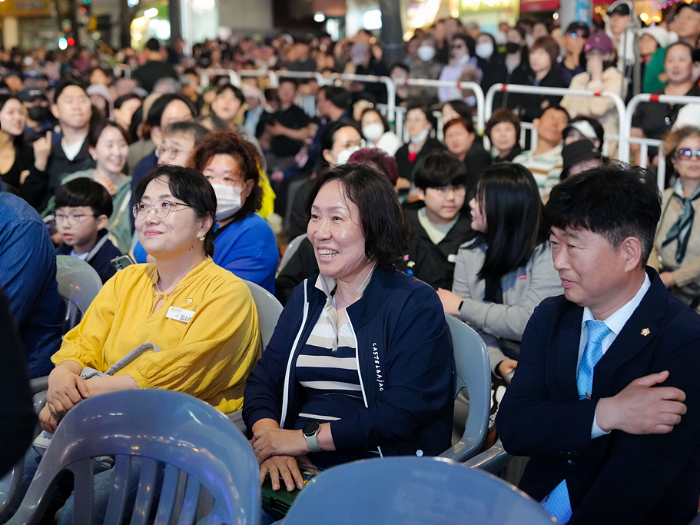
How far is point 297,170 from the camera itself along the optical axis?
727 centimetres

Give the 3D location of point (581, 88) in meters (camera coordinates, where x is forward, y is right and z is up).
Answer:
(6.66, 2.12, 1.59)

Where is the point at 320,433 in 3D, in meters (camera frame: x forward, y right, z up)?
(1.92, -0.08, -0.45)

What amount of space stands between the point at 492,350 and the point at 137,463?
4.88ft

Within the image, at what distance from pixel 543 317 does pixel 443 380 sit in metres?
0.32

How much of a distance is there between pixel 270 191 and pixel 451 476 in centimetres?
328

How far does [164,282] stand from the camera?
2.33 m

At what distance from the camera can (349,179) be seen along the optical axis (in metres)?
2.04

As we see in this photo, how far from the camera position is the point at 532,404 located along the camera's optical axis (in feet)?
5.78

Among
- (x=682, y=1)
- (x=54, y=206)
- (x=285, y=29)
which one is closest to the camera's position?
(x=54, y=206)

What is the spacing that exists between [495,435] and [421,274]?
0.91 meters

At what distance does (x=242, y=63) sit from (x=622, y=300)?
12881 millimetres

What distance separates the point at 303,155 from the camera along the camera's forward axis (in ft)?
23.2

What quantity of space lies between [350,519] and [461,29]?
9.94m

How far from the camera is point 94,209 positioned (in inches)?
133

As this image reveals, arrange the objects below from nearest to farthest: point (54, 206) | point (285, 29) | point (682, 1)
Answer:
point (54, 206)
point (682, 1)
point (285, 29)

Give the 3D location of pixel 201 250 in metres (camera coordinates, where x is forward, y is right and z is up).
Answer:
(2.37, -0.49, 0.04)

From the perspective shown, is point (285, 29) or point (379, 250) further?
point (285, 29)

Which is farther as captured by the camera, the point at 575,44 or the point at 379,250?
the point at 575,44

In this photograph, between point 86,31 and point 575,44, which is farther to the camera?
point 86,31

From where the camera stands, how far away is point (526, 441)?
173cm

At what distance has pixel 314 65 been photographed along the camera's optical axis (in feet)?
35.3

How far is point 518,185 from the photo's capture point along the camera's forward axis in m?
2.78
